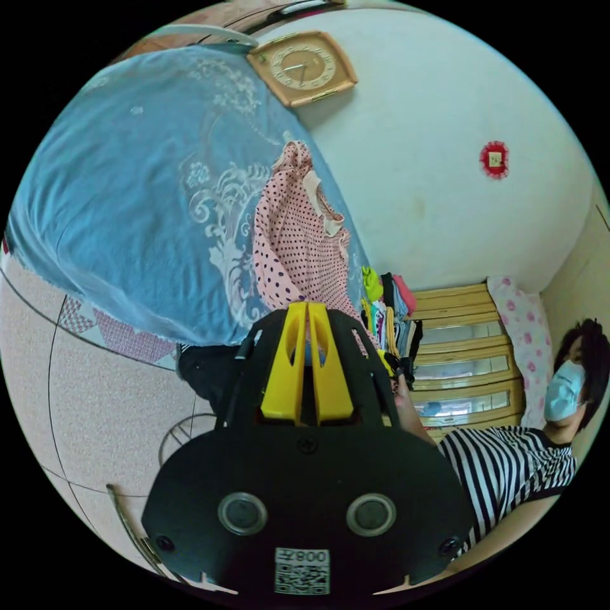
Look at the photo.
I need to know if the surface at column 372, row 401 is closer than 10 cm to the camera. Yes.
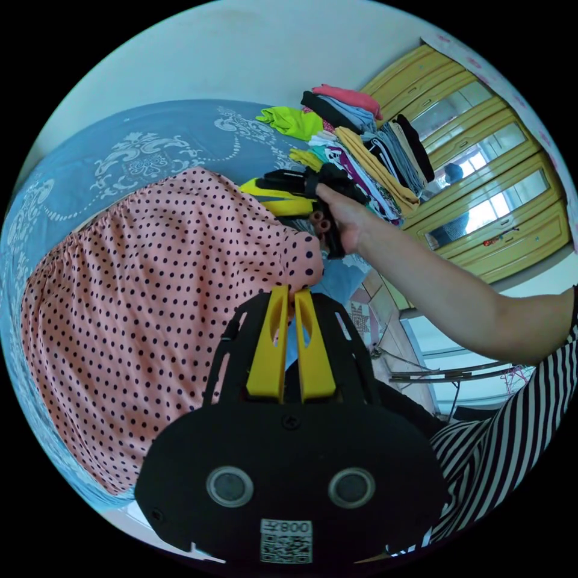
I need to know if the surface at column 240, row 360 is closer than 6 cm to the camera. No.
